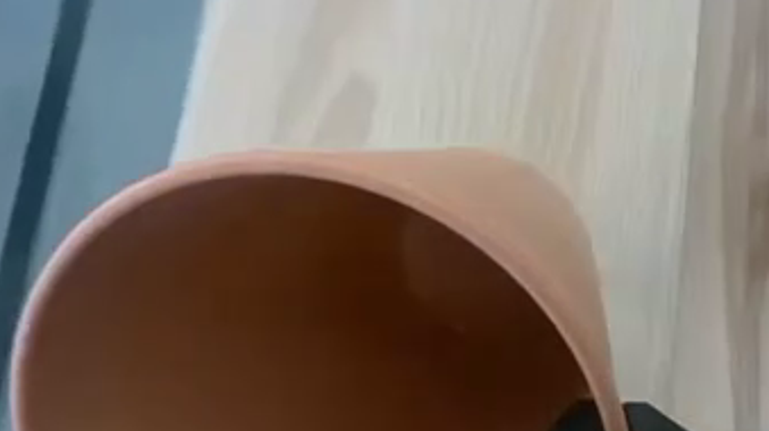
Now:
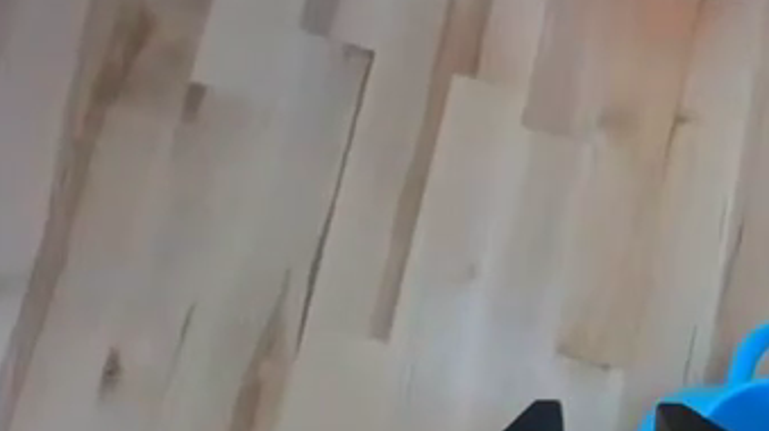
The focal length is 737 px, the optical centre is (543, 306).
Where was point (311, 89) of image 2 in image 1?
out of view
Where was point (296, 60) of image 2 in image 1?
out of view
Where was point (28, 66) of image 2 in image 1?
[683, 259]
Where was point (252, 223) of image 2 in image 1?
out of view
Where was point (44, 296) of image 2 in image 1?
out of view
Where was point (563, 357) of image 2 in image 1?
out of view
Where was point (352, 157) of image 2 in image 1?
out of view
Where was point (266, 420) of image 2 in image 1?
out of view
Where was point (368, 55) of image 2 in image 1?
out of view
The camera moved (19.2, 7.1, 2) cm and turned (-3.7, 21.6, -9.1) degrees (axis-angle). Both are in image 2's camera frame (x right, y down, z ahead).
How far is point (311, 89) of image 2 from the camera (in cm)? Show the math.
Same point in image 1: out of view, so can't triangulate
Depth by eye ≈ 39.7 cm
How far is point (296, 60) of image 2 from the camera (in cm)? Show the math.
Same point in image 1: out of view, so can't triangulate
Depth by eye ≈ 39.7 cm
